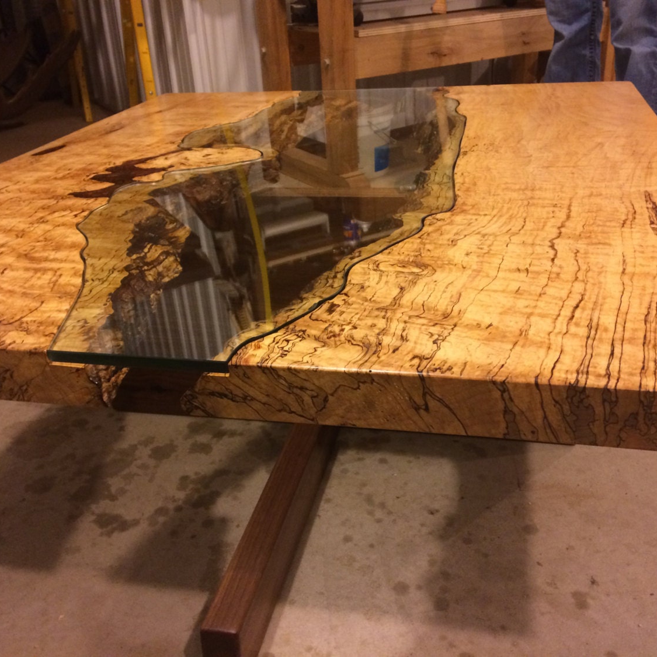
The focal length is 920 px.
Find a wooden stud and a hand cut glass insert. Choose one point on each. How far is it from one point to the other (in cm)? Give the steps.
Wooden stud: at (449, 40), depth ~ 279.6 cm
Hand cut glass insert: at (254, 225), depth ~ 138.7 cm
Gap across the image ~ 85.7 cm
Depth gap = 279.6 - 138.7 = 140.9 cm
Distance = sqrt(gap across the image**2 + depth gap**2) = sqrt(85.7**2 + 140.9**2) = 164.9 cm
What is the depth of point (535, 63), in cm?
339.4
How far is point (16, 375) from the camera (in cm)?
115.0
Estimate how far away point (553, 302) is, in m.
1.151
